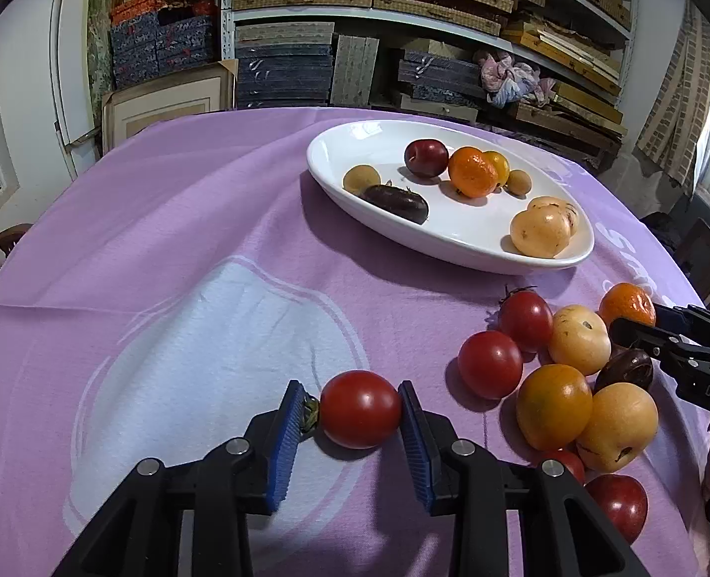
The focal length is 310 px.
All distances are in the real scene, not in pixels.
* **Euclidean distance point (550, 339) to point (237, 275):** 17.3 cm
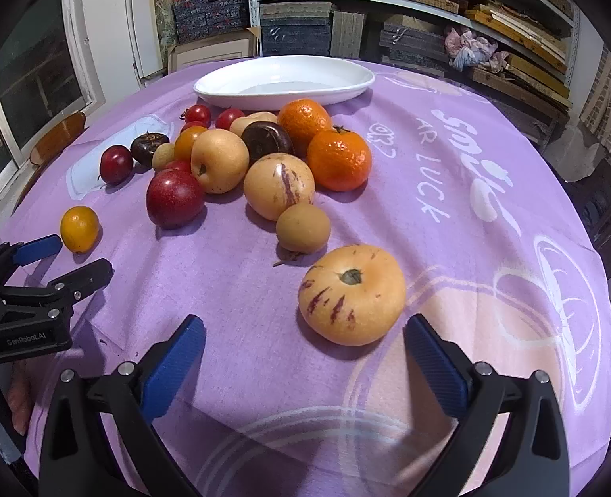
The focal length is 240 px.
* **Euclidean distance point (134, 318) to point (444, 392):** 15.2 cm
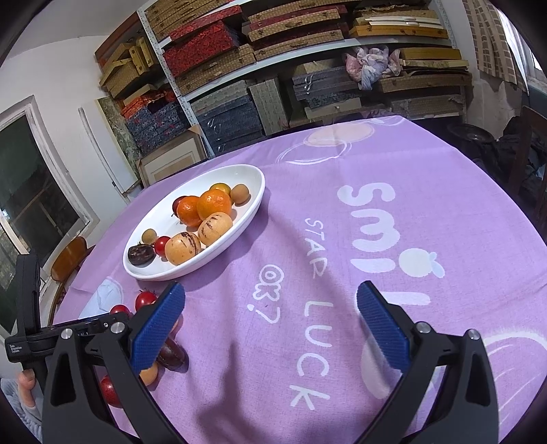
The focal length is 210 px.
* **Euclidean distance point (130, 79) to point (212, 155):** 96.4 cm
